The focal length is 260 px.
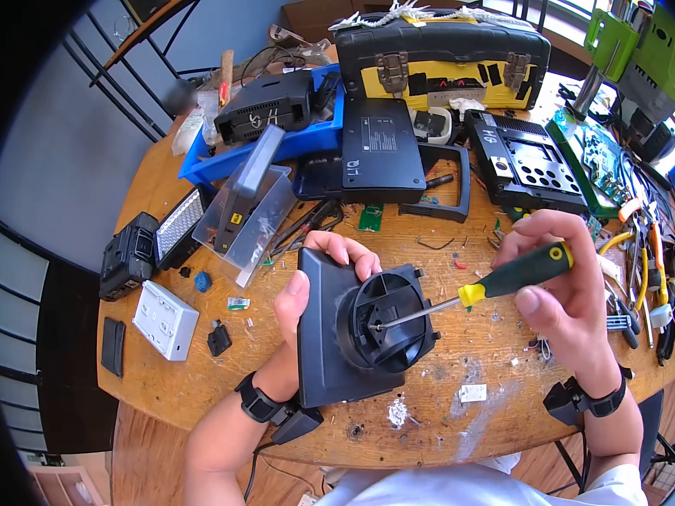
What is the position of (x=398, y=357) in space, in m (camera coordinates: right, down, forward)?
(0.054, 0.094, 0.216)

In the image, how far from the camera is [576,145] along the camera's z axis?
27.1cm

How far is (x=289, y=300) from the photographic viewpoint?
0.620 feet

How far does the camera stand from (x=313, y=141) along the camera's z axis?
34.5 cm

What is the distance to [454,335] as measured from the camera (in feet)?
0.876

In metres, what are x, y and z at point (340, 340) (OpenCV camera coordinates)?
(0.002, 0.072, 0.206)

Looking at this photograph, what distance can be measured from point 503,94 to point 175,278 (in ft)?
2.225

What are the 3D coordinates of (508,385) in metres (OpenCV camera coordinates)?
(0.197, 0.154, 0.226)

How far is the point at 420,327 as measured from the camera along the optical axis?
0.240 m

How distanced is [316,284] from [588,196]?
419 mm

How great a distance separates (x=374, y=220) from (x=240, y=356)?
267 mm

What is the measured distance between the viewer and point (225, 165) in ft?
1.300

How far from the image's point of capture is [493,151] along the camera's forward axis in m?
0.280

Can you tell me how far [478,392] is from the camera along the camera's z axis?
0.767 feet

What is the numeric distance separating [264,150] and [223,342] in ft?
0.875

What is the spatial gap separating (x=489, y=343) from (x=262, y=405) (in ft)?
0.872

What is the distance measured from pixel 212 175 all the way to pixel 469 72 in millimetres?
458

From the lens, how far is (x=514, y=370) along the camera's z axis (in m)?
0.230
